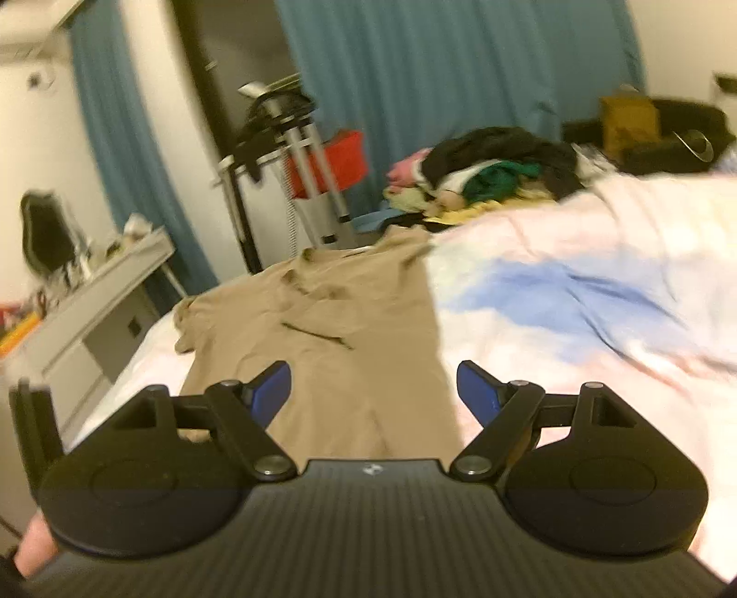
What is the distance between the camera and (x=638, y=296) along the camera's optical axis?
0.33m

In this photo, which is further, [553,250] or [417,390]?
[553,250]

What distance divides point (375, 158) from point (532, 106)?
2.494 feet

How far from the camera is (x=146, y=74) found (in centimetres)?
128.7

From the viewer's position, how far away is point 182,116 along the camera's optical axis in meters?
1.43

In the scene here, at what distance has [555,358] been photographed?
316 millimetres

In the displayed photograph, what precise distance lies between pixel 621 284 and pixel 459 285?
0.759ft

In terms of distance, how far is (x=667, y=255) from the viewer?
35.3cm

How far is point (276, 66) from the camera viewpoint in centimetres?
142.6

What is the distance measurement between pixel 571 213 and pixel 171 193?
1827 millimetres

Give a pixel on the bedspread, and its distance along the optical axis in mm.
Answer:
[576,294], 385 mm

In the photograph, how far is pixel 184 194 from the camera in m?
1.63

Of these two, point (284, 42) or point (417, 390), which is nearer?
point (417, 390)

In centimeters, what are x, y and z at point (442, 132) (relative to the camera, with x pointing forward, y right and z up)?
(139.0, 30.2, 68.3)

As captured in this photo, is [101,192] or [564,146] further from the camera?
[101,192]

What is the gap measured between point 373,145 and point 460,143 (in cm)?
48.3

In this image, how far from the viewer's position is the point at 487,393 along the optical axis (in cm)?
10.1

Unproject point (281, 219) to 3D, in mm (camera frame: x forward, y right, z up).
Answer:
(1690, -480, 347)
